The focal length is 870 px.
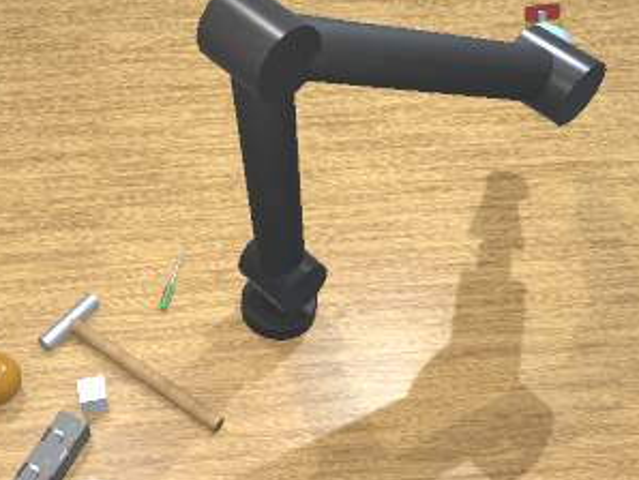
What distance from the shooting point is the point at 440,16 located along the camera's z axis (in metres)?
1.938

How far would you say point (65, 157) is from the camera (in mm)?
1559

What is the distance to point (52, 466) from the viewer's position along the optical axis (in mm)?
1124

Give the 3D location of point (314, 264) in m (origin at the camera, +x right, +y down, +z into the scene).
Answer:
(-0.009, 0.036, 1.263)

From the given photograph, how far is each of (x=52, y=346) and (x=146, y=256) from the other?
23.3 cm

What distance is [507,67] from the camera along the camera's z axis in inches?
42.59

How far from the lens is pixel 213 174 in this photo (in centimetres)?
156.5

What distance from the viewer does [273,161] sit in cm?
104.3

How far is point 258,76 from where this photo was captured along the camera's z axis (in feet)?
2.901

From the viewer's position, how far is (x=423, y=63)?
101.3 cm

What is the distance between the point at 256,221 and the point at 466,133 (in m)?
0.666

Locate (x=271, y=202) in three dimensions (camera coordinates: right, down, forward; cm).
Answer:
(-6.2, -4.7, 110.7)

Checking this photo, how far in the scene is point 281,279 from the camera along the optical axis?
1.251m

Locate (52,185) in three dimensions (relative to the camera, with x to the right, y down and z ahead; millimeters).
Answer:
(-473, -98, 1510)
